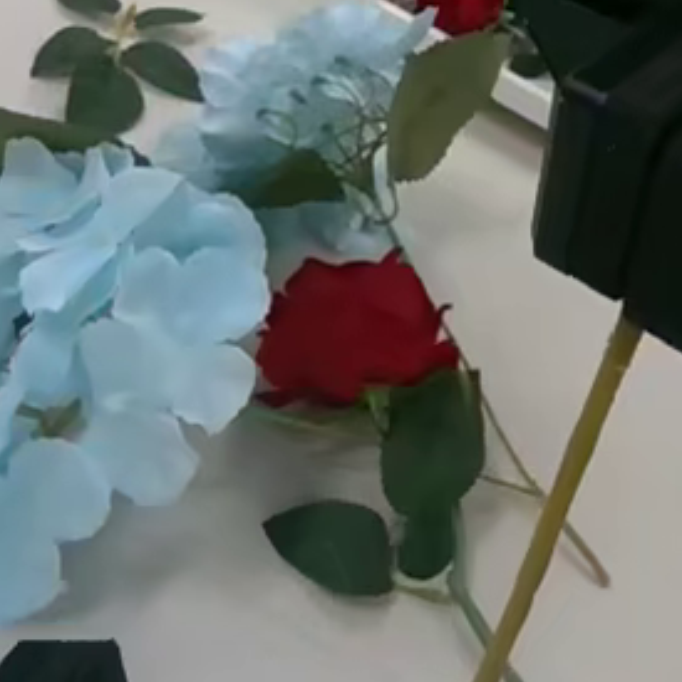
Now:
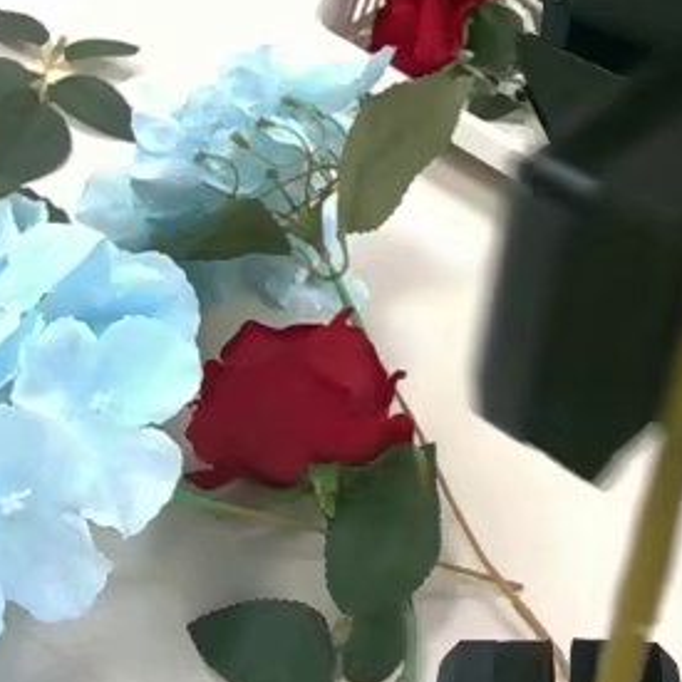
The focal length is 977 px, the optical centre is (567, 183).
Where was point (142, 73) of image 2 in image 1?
[206, 37]
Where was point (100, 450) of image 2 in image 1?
[186, 360]
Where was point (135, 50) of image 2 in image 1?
[198, 17]
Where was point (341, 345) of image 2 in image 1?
[392, 280]
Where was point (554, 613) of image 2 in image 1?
[591, 527]
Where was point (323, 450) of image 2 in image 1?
[377, 372]
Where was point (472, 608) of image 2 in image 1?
[515, 519]
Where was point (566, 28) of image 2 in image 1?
out of view
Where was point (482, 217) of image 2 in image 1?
[519, 166]
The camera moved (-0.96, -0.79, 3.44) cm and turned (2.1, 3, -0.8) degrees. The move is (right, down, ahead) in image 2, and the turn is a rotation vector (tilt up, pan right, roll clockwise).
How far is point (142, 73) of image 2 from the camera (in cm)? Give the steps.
Match in image 1: (206, 37)
Lens distortion: small
Without the rotation = (206, 37) rotated by (-2.1, -3, 0.8) degrees = (150, 65)
Shift in x = 150 - 142 = 8 px, too small to triangulate
Estimated depth ≈ 58.5 cm
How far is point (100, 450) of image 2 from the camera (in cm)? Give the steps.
Match in image 1: (186, 360)
Lens distortion: small
Without the rotation = (186, 360) rotated by (-2.1, -3, 0.8) degrees = (120, 396)
Shift in y = 396 - 450 = -54 px
Pixels from centre = 396 - 183 = 213 px
Depth = (focal length * move down - pixels from centre * move ahead) / shift = (977 * (-0.79) - 213 * 3.44) / (-54) = (-771.83 - 732.72) / (-54) = -1504.55 / (-54) = 27.9 cm
